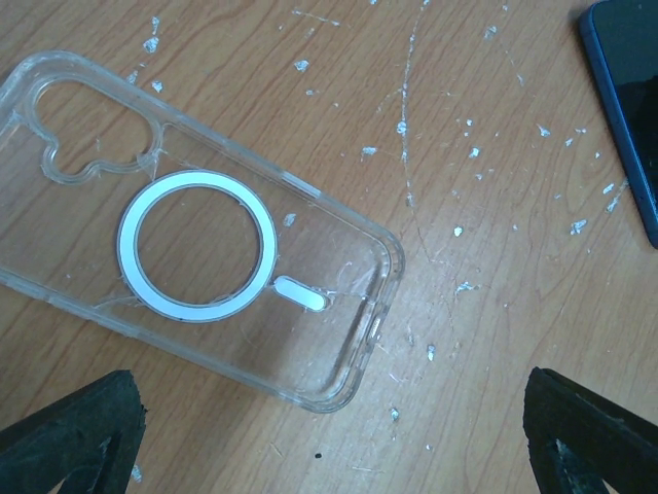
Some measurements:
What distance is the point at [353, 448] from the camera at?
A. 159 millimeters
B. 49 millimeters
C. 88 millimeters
A.
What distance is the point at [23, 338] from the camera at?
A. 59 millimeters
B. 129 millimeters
B.
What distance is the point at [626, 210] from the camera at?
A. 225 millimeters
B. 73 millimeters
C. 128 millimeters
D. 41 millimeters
A.
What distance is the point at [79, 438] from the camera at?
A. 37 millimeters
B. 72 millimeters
B.
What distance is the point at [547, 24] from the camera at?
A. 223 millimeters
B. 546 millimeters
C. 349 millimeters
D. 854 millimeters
A.
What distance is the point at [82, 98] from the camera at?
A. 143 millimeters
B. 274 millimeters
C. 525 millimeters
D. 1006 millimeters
A.
